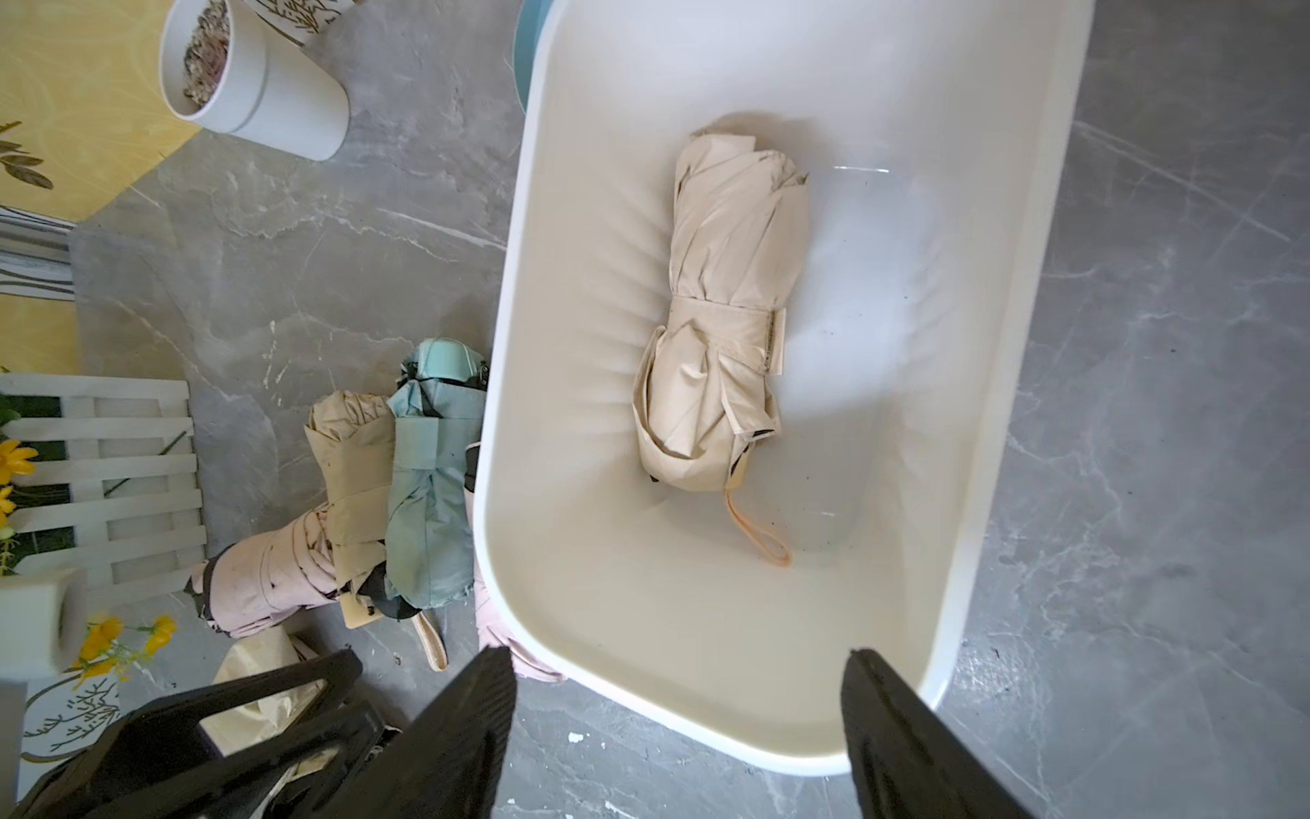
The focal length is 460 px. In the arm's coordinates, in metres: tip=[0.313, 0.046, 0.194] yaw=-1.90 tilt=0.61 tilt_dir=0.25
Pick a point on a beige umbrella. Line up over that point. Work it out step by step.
Beige umbrella: at (703, 399)
Where the gripper would land: (785, 516)
Error right in the image ≈ -0.032 m
Error up in the image ≈ 0.062 m
Image right, in the arm's axes = (cos(yaw), sin(yaw)) = (cos(-1.90), sin(-1.90)) = (-0.323, -0.946)
Image up, in the arm's axes = (-sin(yaw), cos(yaw)) = (0.946, -0.323)
Move = error right · image right + error up · image up = -0.032 · (-0.323, -0.946) + 0.062 · (0.946, -0.323) = (0.069, 0.010) m
New position = tip + move = (0.313, 0.046) + (0.069, 0.010) = (0.382, 0.056) m
Distance to move = √(0.069² + 0.010²) = 0.070 m
Lined up to begin with (within 0.02 m)? 0.070 ≥ 0.02, so no
